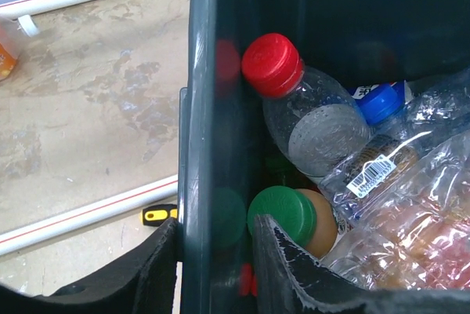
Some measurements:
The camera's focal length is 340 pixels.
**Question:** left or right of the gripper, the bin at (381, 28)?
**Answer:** right

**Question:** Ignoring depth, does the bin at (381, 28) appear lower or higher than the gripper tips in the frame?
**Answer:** higher

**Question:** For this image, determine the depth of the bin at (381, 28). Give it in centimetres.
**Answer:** 23.7 centimeters

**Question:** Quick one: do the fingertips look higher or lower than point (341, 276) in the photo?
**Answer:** higher

